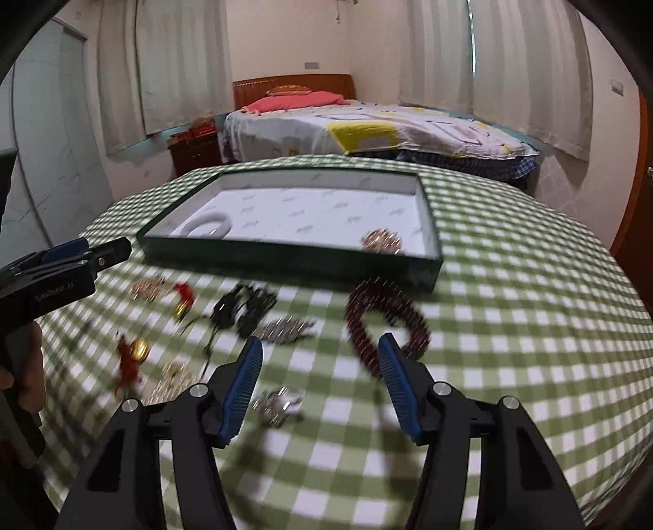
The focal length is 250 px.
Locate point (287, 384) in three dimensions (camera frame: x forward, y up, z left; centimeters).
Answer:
(14.1, -6.3, 1.8)

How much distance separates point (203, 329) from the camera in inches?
6.94

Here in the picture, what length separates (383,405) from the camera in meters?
0.13

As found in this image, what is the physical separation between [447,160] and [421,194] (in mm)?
638

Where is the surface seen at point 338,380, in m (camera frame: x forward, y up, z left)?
(0.141, -0.060, -0.012)

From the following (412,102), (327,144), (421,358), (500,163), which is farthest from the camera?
(412,102)

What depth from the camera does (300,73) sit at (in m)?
2.00

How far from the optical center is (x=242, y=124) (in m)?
1.41

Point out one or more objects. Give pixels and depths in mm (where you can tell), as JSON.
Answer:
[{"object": "white bangle", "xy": [204, 220]}, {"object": "dark red bead bracelet", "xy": [385, 322]}, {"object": "shallow green-edged box", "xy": [285, 261], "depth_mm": 202}, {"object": "gold pearl brooch", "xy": [383, 241], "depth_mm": 223}]

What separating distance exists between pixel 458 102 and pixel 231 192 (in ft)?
5.81

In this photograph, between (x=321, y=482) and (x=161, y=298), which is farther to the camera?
(x=161, y=298)

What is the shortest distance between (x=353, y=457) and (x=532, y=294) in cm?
21.6

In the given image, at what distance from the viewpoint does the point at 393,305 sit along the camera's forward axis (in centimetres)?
17.2

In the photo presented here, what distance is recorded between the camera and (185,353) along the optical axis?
15.9 centimetres

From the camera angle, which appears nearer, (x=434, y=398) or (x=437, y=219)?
(x=434, y=398)

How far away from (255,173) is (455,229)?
1.009ft

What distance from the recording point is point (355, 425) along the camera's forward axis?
0.389 ft

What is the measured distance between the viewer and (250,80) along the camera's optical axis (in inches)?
71.30
